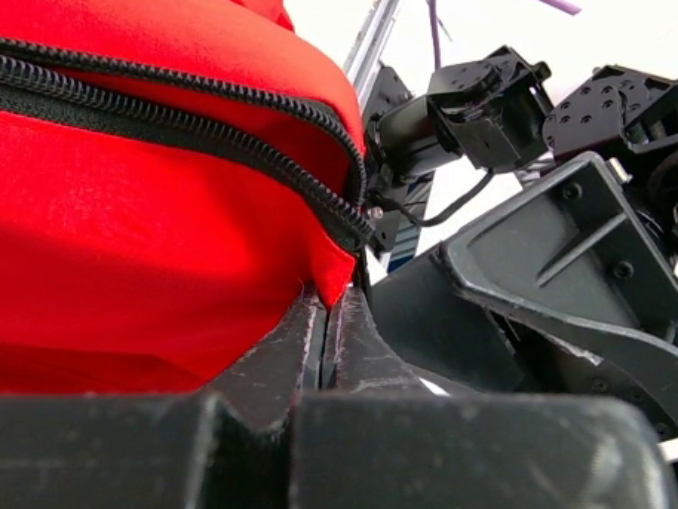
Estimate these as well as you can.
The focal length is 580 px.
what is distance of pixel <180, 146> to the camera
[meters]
0.118 meters
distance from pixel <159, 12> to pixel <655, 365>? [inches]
6.5 inches
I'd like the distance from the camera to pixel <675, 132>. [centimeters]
30.2 centimeters
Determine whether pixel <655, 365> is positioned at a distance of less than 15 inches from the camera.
yep
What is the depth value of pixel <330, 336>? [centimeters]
10.8 centimeters
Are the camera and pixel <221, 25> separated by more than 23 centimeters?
nope
